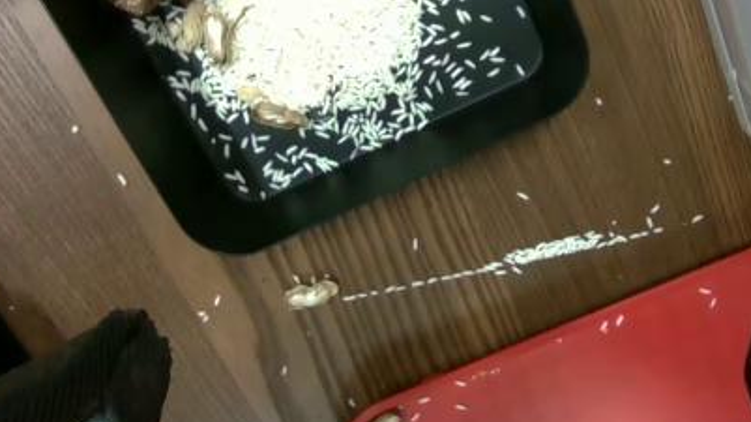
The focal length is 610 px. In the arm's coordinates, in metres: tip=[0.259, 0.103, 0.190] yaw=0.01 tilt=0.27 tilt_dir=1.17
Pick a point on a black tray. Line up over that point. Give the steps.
Black tray: pixel (235, 222)
Going straight down, the gripper lands at: (410, 109)
Error right in the image ≈ -0.083 m
Error up in the image ≈ -0.050 m
Image right, in the arm's axes = (cos(yaw), sin(yaw)) = (cos(0.01), sin(0.01)) = (1.000, 0.010)
Image up, in the arm's axes = (-sin(yaw), cos(yaw)) = (-0.010, 1.000)
Move = error right * image right + error up * image up = -0.083 * (1.000, 0.010) + (-0.050) * (-0.010, 1.000) = (-0.083, -0.051) m
New position = tip + move = (0.259, 0.103) + (-0.083, -0.051) = (0.176, 0.052) m
Length of the move = sqrt((-0.083)^2 + (-0.051)^2) = 0.097 m
Lined up to begin with (within 0.02 m)? 0.097 >= 0.02, so no
